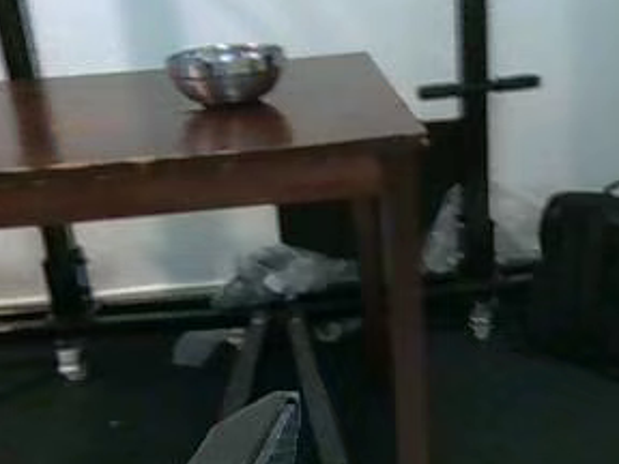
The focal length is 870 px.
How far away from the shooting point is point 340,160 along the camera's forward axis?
36.17 inches

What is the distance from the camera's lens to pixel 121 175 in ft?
2.995

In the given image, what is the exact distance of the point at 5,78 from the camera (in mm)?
1608

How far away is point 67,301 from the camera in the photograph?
171.2cm

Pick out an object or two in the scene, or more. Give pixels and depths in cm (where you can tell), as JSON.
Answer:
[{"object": "black floor mat", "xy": [568, 428]}, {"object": "dark brown wooden desk", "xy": [74, 147]}, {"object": "small shiny metal bowl", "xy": [224, 74], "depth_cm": 108.8}, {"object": "black backpack", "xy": [607, 276]}]
